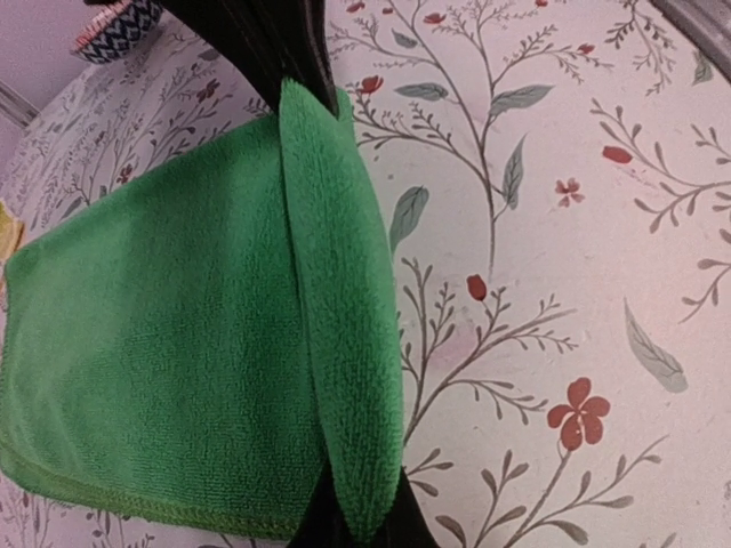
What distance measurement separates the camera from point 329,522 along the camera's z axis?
0.202ft

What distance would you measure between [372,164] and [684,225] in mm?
114

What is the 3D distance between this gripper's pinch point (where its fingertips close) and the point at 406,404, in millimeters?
22

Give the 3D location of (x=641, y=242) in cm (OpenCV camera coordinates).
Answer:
(8.6, -0.8, 9.9)

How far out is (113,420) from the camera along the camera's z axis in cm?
12.9

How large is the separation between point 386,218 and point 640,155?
0.310 feet

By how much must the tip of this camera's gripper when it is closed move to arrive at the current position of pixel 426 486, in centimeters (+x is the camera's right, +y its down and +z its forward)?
(1.8, 0.9, 0.2)

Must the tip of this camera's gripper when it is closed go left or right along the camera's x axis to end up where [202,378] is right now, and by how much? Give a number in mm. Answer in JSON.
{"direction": "left", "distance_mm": 55}

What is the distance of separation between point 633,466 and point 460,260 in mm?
81

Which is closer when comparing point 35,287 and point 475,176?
point 475,176

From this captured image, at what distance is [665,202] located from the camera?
0.100 metres

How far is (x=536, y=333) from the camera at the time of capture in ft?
0.334

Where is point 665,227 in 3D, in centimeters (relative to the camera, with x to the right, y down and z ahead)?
(9.6, -1.3, 9.7)

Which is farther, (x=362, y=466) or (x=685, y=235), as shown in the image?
(x=685, y=235)

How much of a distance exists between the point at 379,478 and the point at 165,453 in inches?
3.57

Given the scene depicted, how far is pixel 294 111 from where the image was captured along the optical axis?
110 mm

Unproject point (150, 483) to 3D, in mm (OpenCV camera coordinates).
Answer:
(-78, 79, 114)

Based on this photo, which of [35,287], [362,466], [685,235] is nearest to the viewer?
[362,466]

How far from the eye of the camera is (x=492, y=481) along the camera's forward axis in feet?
0.296

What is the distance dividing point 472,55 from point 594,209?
0.091 metres

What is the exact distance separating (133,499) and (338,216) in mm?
132

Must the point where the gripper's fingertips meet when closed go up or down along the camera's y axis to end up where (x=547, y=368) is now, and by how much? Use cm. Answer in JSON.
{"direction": "up", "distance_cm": 2.4}

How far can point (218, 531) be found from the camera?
105 millimetres

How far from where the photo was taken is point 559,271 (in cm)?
10.6

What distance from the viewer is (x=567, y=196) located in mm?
113

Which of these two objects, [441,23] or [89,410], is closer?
[89,410]

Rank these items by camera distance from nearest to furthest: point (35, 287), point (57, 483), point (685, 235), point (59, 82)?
point (685, 235) < point (57, 483) < point (35, 287) < point (59, 82)
